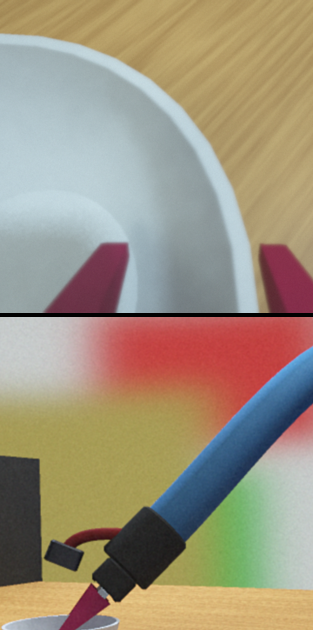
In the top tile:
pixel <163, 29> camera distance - 12.9 centimetres
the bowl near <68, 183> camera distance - 10.0 centimetres
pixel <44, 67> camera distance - 8.0 centimetres
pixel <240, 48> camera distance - 11.9 centimetres
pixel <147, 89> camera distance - 6.5 centimetres
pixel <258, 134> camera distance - 10.2 centimetres
